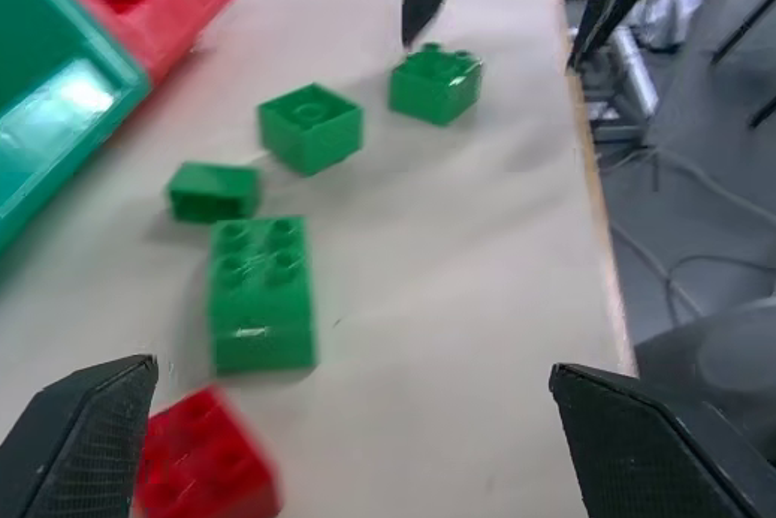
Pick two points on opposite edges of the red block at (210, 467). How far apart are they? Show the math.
Physical size ≈ 2.9 cm
Opposite edges: (142, 509), (254, 442)
Size in pixels = √((254 - 142)² + (509 - 442)²) = 131 px
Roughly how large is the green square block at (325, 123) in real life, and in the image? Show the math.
Physical size ≈ 4.3 cm
Opposite edges: (267, 147), (361, 109)
Size in pixels = √((361 - 267)² + (147 - 109)²) = 101 px
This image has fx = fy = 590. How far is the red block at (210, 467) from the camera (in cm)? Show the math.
Distance from the camera = focal length × physical size / size in pixels = 590 × 2.9 / 131 = 13.1 cm
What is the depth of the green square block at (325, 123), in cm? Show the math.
Distance from the camera = focal length × physical size / size in pixels = 590 × 4.3 / 101 = 25.1 cm
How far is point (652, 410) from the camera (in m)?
0.076
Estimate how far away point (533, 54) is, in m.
0.308
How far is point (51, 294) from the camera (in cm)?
20.5
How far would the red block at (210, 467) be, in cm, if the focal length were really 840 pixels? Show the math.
Distance from the camera = focal length × physical size / size in pixels = 840 × 2.9 / 131 = 18.6 cm
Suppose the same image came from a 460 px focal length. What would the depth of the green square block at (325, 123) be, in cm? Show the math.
Distance from the camera = focal length × physical size / size in pixels = 460 × 4.3 / 101 = 19.6 cm
